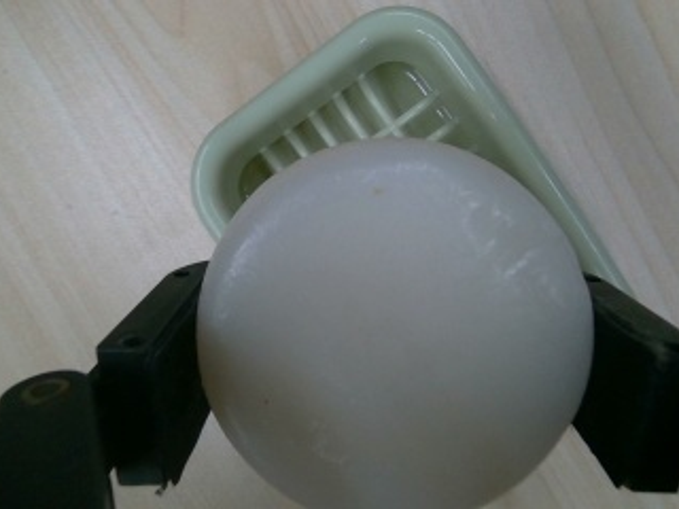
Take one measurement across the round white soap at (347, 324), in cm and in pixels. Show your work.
Physical size ≈ 6.4 cm
Edge pixels: (198, 324), (590, 324)
Size in pixels = 590 − 198 = 392 px
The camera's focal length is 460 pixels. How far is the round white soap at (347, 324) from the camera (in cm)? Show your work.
Depth = focal length × physical size ÷ size in pixels = 460 × 6.4 ÷ 392 = 7.5 cm
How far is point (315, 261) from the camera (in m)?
0.07
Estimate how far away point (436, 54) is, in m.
0.12
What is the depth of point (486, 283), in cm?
6.9
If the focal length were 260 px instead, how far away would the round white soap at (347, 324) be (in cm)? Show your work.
Depth = focal length × physical size ÷ size in pixels = 260 × 6.4 ÷ 392 = 4.2 cm
